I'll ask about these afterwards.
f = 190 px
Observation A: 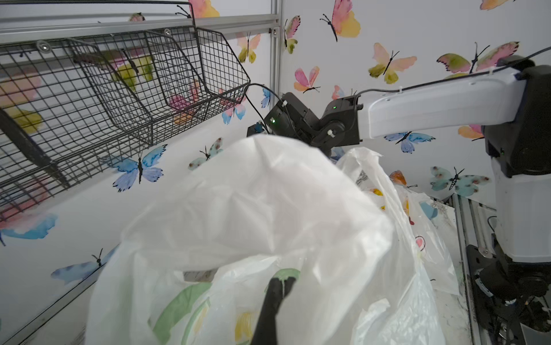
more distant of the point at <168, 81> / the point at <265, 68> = point at <265, 68>
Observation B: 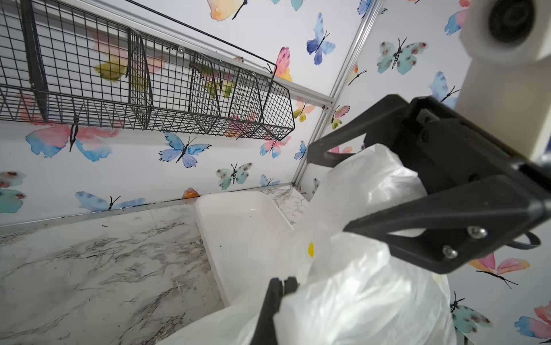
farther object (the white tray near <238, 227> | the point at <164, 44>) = white tray near <238, 227>
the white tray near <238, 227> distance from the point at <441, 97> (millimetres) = 742
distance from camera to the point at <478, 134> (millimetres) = 107
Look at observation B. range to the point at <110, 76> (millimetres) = 367
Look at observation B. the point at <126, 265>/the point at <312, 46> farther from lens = point at <312, 46>
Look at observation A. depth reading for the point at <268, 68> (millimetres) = 740
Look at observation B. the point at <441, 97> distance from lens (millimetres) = 608
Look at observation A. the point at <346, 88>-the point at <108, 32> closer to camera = point at <108, 32>
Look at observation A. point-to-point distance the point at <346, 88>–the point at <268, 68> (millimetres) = 300
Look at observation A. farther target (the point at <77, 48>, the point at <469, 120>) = point at <77, 48>
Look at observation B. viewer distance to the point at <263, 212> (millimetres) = 670
